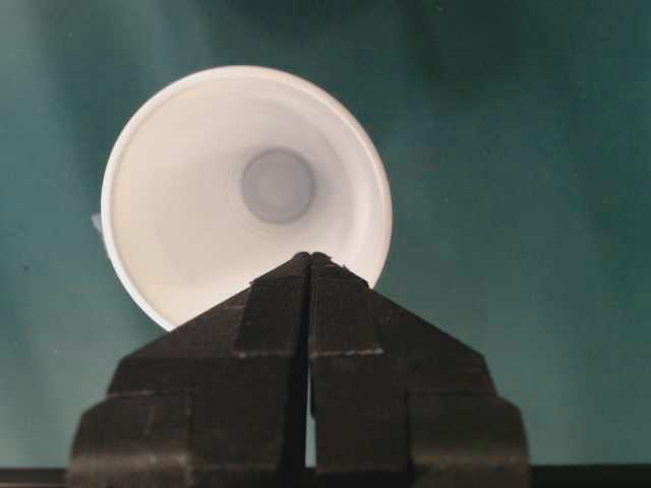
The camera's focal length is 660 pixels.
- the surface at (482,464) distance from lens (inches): 3.1
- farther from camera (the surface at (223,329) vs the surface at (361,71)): surface at (361,71)
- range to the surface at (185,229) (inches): 8.7
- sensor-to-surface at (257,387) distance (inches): 3.4
